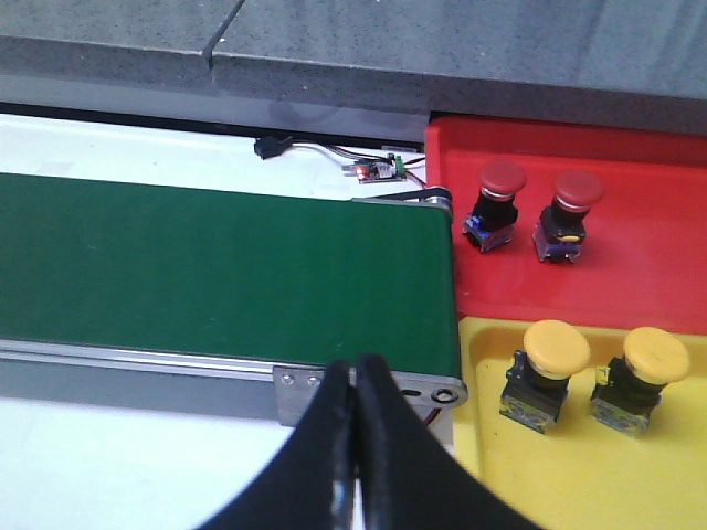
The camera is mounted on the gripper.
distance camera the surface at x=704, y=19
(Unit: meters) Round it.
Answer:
About 0.63 m.
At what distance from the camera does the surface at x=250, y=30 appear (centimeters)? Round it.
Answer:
Around 56 cm.
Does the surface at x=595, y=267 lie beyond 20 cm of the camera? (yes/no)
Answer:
yes
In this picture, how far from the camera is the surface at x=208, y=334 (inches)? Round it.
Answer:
Looks like 13 in.
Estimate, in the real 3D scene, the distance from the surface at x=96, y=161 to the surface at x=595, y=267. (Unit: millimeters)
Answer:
I'd say 487 mm.
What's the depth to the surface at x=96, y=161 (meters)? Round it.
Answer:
Around 0.56 m.
